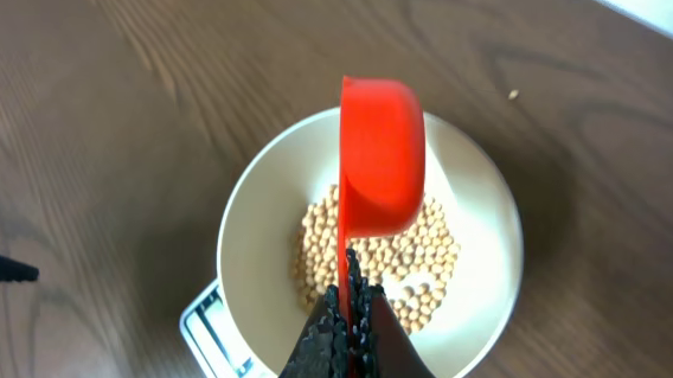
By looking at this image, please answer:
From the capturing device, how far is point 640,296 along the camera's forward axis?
0.853 feet

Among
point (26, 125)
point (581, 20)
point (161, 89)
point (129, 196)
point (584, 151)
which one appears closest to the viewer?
point (584, 151)

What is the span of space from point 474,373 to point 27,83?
1.906ft

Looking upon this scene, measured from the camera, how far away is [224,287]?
0.219m

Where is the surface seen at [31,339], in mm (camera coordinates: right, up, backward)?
(-278, -137, -351)

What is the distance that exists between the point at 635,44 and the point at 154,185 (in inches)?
17.86

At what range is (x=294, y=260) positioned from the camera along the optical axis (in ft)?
0.900

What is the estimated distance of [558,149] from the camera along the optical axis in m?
0.305

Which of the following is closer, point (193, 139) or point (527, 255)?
point (527, 255)

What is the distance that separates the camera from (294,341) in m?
0.232

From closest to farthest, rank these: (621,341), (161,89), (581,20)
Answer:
(621,341)
(581,20)
(161,89)

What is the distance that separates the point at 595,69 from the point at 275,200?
0.950 feet

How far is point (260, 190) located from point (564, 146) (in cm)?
24.2

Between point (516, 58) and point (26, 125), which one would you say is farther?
point (26, 125)

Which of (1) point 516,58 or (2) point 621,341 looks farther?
(1) point 516,58

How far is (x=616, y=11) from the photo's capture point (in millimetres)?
335

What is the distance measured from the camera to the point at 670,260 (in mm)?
263

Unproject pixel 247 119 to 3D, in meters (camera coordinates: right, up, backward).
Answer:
(-0.089, 0.070, -0.382)

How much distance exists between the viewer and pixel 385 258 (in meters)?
0.262

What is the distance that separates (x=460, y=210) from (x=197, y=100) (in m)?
0.296

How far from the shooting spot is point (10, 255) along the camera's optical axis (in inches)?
15.31

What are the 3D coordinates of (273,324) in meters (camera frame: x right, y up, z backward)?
(-0.038, -0.082, -0.233)

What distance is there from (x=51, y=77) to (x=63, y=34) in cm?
6.6
